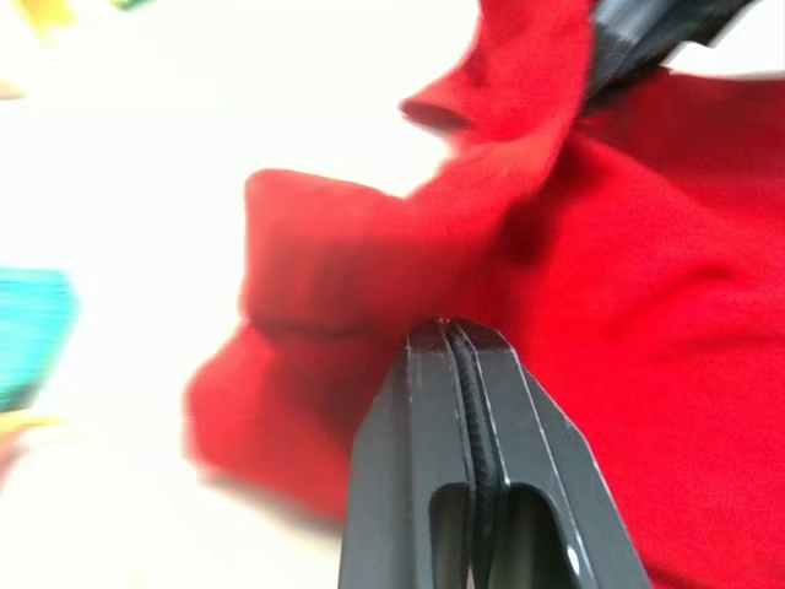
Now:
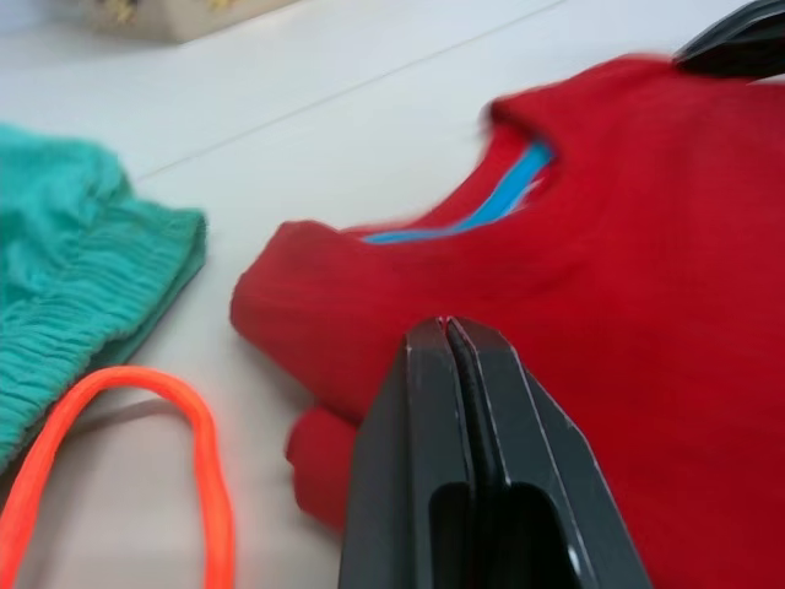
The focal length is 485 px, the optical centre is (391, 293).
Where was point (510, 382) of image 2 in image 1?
on the gripper
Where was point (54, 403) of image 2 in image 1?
out of view
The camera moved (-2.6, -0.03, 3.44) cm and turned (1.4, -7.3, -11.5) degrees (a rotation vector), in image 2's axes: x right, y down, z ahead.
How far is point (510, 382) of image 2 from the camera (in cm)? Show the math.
In image 1: it moves with the camera, so can't triangulate
Estimated depth ~ 6.8 cm
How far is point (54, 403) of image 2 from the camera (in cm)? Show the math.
In image 1: out of view, so can't triangulate
Estimated depth ~ 10.7 cm
